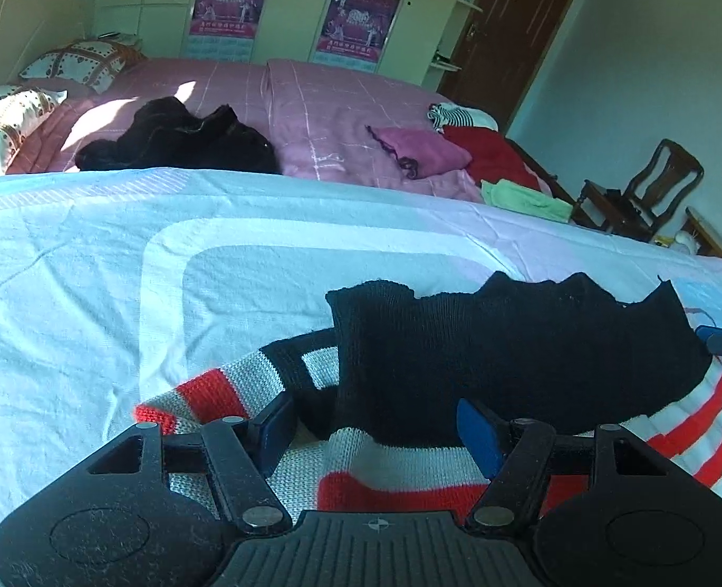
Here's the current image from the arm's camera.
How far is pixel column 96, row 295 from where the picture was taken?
~0.166 metres
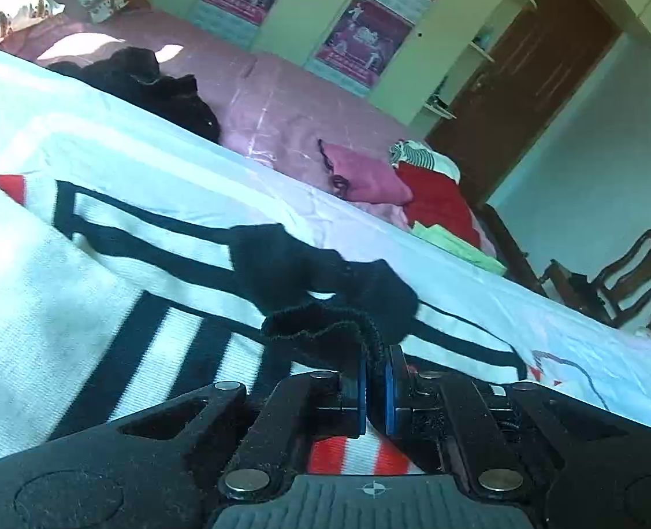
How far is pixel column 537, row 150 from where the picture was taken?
~3.108 metres
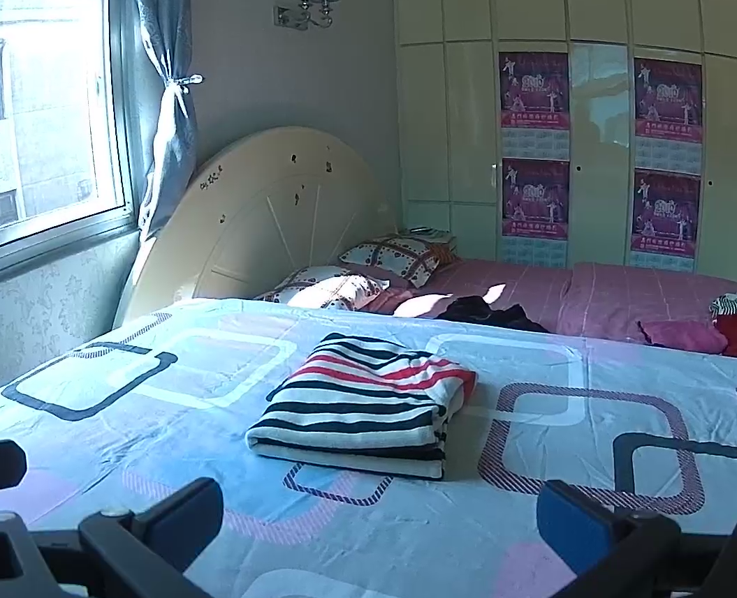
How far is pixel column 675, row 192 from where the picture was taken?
~2.380 metres
